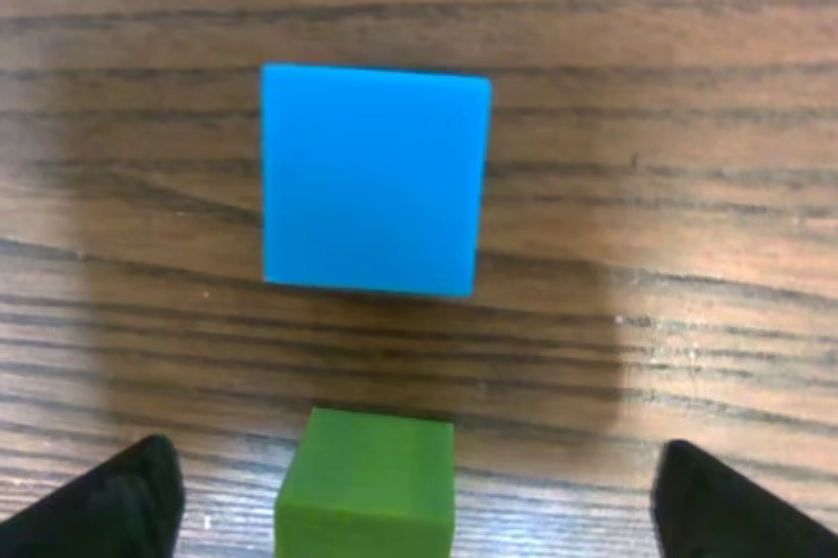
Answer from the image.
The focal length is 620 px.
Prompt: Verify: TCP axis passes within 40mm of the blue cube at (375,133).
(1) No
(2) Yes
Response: 1

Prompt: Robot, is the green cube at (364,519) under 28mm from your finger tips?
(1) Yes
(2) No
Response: 1

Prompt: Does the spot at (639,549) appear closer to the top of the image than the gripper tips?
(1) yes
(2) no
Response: 2

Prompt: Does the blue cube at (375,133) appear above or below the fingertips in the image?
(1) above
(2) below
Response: 1

